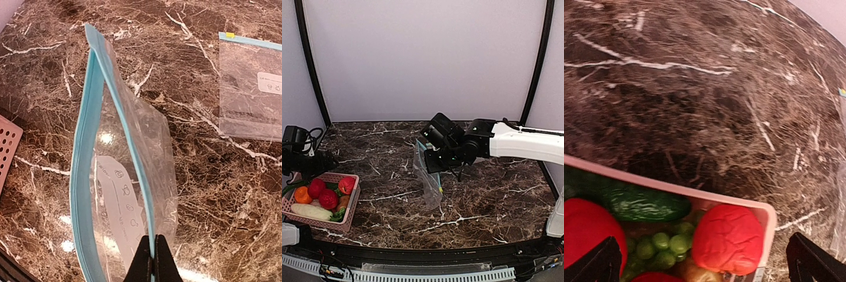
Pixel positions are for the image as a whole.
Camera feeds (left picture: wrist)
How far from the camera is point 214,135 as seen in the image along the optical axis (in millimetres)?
260

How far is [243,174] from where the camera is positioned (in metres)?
0.242

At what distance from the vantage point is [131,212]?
26.0 cm

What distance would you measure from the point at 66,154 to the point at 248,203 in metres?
0.273

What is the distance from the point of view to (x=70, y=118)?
0.309 meters

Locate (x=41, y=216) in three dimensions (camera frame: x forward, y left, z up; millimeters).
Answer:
(285, 162, -122)

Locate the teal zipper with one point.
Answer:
[83,177]

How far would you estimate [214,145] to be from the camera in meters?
0.257

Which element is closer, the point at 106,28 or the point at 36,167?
the point at 36,167

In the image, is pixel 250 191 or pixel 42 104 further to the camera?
pixel 42 104

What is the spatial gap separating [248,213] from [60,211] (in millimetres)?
271

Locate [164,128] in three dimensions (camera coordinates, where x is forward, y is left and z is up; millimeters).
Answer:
(272, -32, 17)

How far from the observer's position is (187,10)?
31.2cm

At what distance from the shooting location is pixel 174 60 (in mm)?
294

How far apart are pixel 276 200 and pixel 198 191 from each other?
4.52 inches

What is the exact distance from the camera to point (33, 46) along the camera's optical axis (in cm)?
36.9

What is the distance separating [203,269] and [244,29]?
0.389 meters

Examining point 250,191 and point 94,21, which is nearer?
point 250,191
